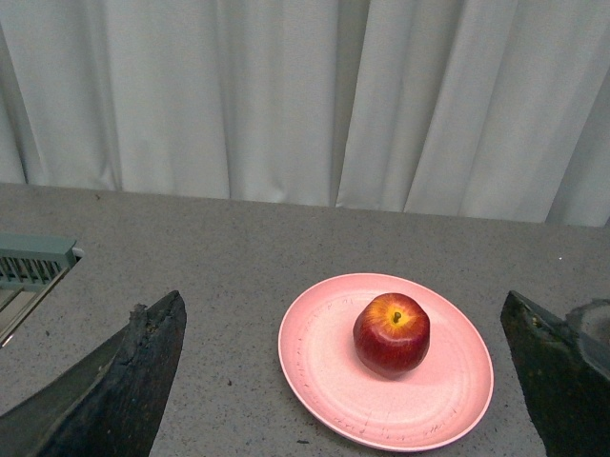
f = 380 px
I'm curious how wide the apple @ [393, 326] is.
8.2 centimeters wide.

